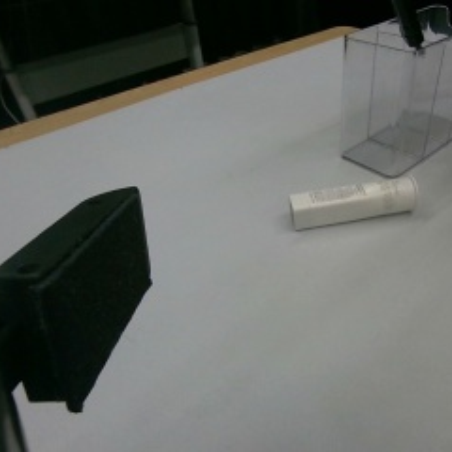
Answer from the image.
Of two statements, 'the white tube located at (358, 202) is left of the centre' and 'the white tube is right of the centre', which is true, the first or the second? the second
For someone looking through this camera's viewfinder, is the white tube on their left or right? right
